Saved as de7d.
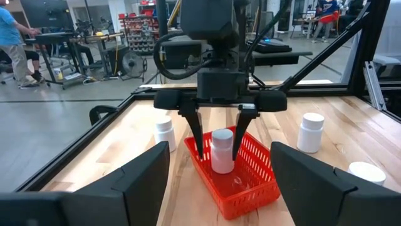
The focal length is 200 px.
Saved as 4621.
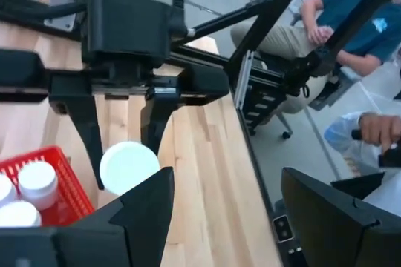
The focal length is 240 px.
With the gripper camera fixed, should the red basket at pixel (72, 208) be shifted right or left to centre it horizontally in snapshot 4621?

Right

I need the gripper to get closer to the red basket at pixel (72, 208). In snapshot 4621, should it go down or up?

Down

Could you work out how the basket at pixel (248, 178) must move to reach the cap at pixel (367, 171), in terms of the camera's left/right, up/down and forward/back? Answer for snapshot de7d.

Right 0.122 meters / up 0.037 meters / back 0.095 meters

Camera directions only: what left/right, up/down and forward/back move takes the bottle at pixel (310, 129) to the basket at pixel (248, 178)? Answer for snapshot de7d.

Left 0.123 meters / down 0.080 meters / back 0.034 meters

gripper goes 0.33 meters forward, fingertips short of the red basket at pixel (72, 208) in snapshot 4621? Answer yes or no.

No

